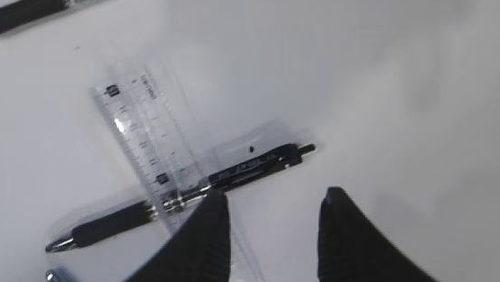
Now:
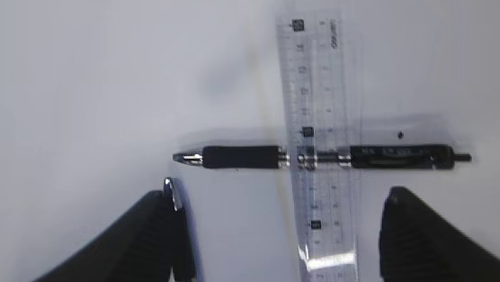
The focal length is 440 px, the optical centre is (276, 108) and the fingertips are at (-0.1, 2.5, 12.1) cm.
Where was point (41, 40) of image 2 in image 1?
out of view
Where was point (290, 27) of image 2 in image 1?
[106, 95]
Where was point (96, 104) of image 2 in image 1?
out of view
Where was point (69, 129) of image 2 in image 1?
out of view
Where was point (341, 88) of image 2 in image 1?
[176, 131]
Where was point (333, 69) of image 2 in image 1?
[161, 117]
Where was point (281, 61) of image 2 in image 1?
[111, 127]
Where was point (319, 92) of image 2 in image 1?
[158, 140]
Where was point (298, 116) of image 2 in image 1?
[147, 169]
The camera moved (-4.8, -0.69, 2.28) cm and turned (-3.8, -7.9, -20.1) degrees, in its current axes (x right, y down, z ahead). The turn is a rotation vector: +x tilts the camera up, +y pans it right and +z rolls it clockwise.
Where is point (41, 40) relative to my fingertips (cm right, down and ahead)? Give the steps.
Same point in image 1: out of view, so can't triangulate
Depth by eye ~ 22.4 cm
Right of the camera ~ -11.8 cm
Down from the camera ~ -3.5 cm
From the fingertips = (right, down, depth) - fingertips = (-11.8, -3.5, 22.4) - (-0.1, 2.5, 12.1) = (-11.7, -6.0, 10.3) cm
If I closed now, would that point be between the fingertips? no
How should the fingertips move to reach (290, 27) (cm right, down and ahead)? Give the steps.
Same point in image 1: (106, 95)
Lens distortion: small
Without the rotation = (106, 95) rotated by (3.8, 7.9, 20.1) degrees = (189, 22)
Parallax in x = 189 - 290 = -101 px
Pixels from centre = 189 - 276 = -87 px
Depth = (focal length * move right - pixels from centre * move ahead) / parallax = (440 * (-4.8) - (-87) * 2.28) / (-101) = (-2112 - (-198.36)) / (-101) = -1913.64 / (-101) = 18.9 cm
Right of the camera = (x - centre x) * depth / focal length = (290 - 276) * 18.9 / 440 = 0.6 cm
Down from the camera = (y - centre y) * depth / focal length = (27 - 108) * 18.9 / 440 = -3.5 cm
From the fingertips = (right, down, depth) - fingertips = (0.6, -3.5, 18.9) - (-0.1, 2.5, 12.1) = (0.7, -6.0, 6.8) cm
If I closed now, would that point be between the fingertips? no
